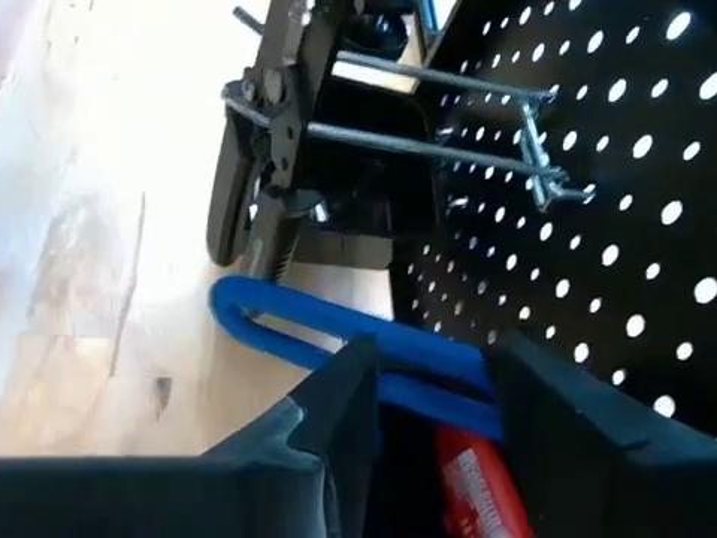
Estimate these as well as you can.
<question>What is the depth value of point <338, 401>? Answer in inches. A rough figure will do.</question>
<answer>Approximately 3 inches</answer>
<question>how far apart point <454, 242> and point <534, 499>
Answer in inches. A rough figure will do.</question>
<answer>Approximately 7 inches</answer>
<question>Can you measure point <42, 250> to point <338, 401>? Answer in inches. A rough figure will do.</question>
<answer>Approximately 11 inches</answer>
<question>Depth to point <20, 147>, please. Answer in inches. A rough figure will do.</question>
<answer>Approximately 12 inches</answer>
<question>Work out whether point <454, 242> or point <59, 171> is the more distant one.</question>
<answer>Point <59, 171></answer>
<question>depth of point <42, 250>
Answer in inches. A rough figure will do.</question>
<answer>Approximately 11 inches</answer>
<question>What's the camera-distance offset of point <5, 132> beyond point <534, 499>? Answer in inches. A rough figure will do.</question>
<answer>Approximately 9 inches</answer>
